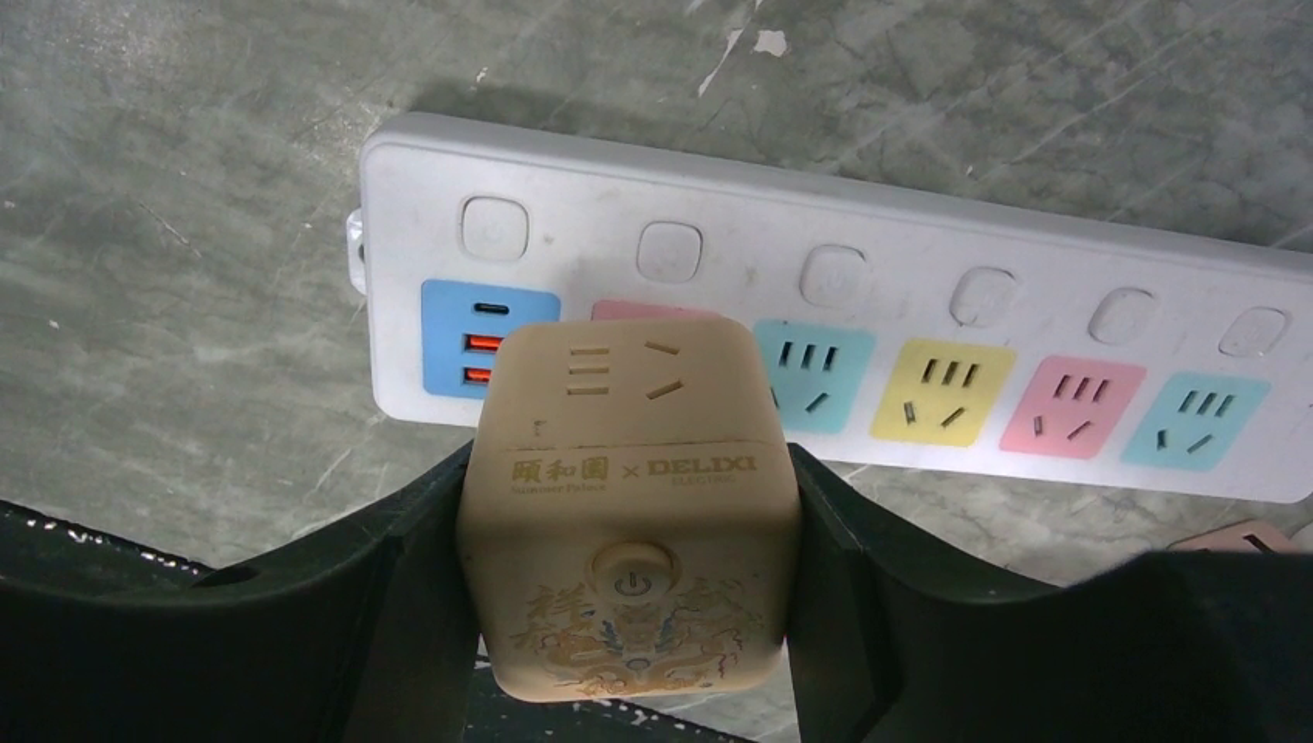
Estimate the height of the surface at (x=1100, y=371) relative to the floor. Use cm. Relative to the floor, the height of the surface at (x=1100, y=371) is 3.0 centimeters.
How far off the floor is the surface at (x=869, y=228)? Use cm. Measured up from the floor, the surface at (x=869, y=228) is at 3.0 centimeters.
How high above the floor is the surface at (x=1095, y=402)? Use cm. The surface at (x=1095, y=402) is 3.0 centimeters above the floor.
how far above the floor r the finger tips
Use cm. The fingertips are 6.7 centimeters off the floor.
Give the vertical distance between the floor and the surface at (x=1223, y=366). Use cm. The surface at (x=1223, y=366) is 3.0 centimeters above the floor.
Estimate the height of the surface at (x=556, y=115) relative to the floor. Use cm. Measured up from the floor, the surface at (x=556, y=115) is at 0.0 centimeters.
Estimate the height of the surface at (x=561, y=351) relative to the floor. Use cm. Relative to the floor, the height of the surface at (x=561, y=351) is 6.6 centimeters.
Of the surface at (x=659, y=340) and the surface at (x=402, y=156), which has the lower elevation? Of the surface at (x=659, y=340) and the surface at (x=402, y=156), the surface at (x=402, y=156) is lower.
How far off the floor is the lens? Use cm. The camera is 18.4 centimeters above the floor.
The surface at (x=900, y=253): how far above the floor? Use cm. The surface at (x=900, y=253) is 3.0 centimeters above the floor.
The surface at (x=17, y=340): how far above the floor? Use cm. The surface at (x=17, y=340) is 0.0 centimeters above the floor.
